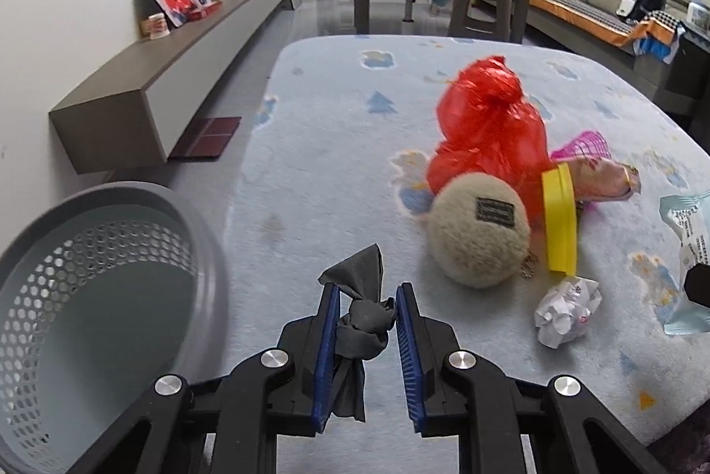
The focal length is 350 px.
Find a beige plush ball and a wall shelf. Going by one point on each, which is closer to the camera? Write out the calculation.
Beige plush ball: at (478, 240), depth: about 19.3 cm
Wall shelf: at (141, 93), depth: about 60.6 cm
Comparison: 19.3 < 60.6
Answer: beige plush ball
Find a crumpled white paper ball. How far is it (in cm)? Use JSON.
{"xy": [566, 309], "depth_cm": 17.0}
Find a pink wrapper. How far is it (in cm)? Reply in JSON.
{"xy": [603, 181], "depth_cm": 20.7}
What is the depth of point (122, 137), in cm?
66.7
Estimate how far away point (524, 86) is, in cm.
46.6
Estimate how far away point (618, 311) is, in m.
0.195
